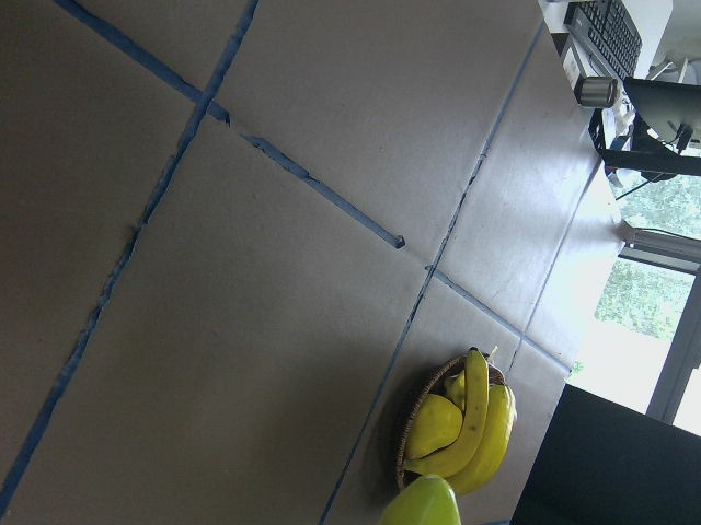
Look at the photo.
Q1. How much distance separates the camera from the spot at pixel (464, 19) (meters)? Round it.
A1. 0.59 meters

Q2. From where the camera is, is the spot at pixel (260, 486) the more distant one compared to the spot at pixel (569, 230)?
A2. No

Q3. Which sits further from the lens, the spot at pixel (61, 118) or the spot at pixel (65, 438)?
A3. The spot at pixel (65, 438)

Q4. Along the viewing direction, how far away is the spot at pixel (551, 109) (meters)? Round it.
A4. 0.82 meters

